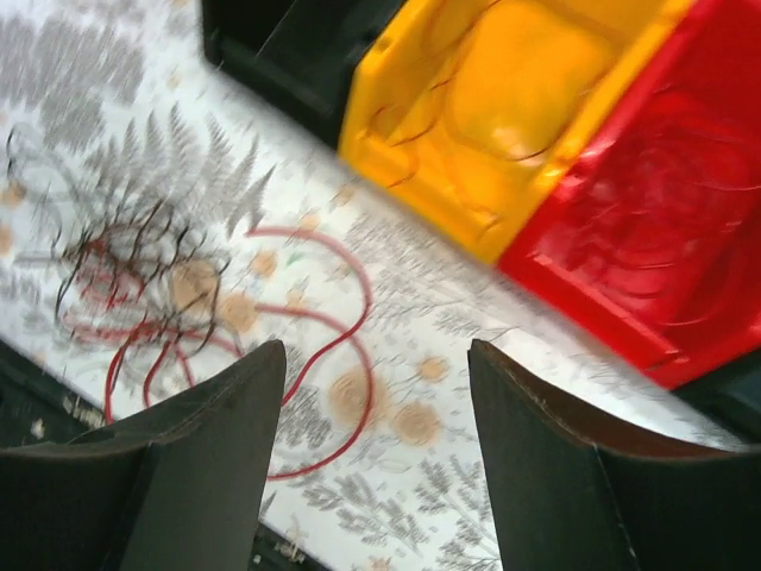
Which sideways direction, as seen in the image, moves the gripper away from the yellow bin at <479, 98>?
left

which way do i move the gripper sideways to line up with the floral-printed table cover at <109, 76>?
left

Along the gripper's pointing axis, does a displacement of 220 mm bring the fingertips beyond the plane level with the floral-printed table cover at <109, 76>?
no

